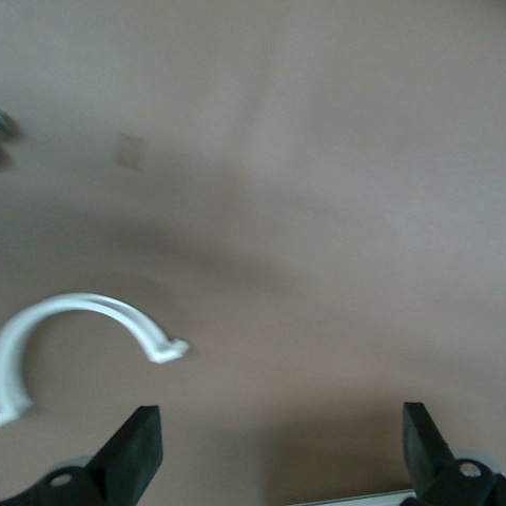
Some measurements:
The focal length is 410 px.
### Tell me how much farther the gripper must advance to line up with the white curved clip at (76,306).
about 0.229m

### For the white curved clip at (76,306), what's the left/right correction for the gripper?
0.216m to the left

